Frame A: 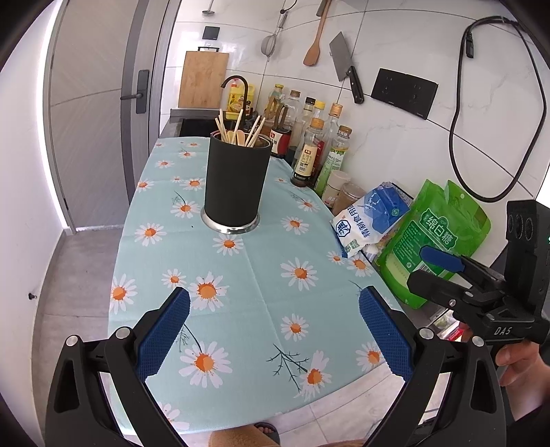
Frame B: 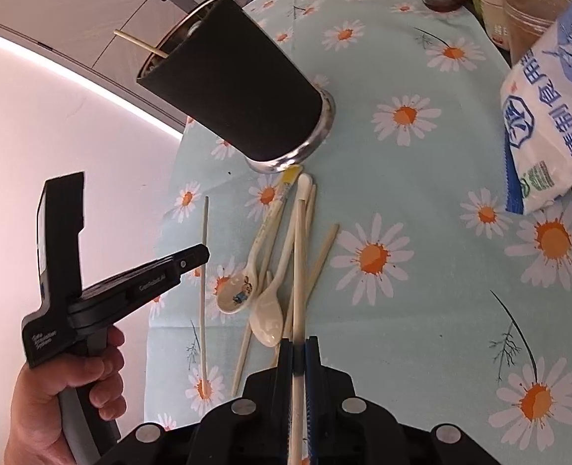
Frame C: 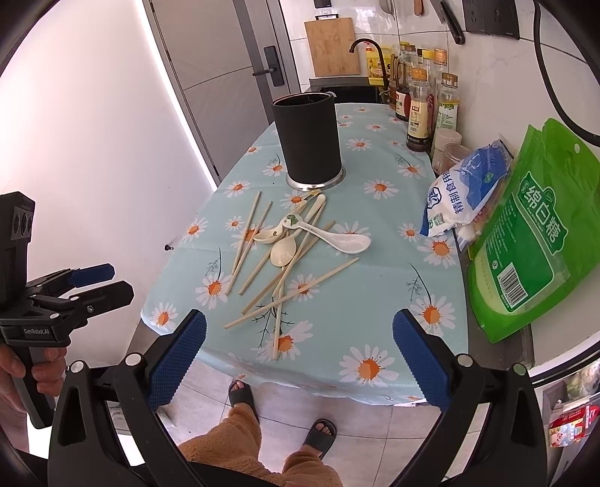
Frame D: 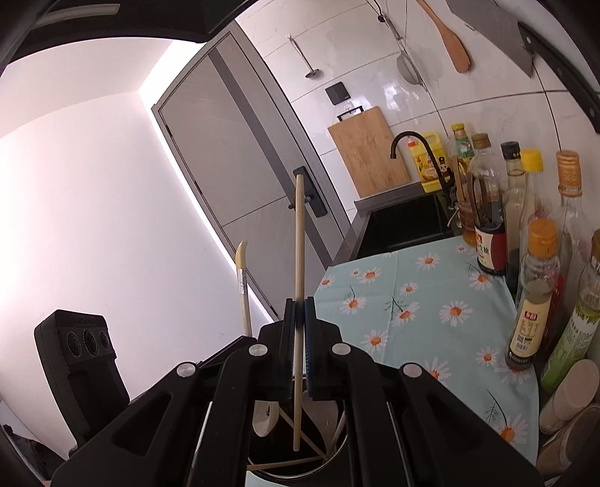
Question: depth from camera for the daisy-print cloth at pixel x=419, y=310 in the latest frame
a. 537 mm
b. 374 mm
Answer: b.

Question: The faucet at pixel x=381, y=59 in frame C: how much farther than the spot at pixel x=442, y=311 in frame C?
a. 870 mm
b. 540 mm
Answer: b.

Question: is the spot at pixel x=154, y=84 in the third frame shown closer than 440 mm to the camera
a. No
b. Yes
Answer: a.

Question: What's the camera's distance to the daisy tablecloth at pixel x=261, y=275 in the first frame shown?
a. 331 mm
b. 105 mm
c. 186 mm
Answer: a.

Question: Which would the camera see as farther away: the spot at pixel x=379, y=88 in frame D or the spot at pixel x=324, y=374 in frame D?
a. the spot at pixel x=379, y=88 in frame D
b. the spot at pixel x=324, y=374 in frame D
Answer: a.

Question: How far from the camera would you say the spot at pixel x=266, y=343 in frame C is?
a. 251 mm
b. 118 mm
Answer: a.

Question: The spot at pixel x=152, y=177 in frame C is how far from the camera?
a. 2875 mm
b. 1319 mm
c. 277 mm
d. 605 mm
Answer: b.

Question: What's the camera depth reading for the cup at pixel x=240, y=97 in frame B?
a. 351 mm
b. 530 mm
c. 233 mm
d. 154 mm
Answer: c.

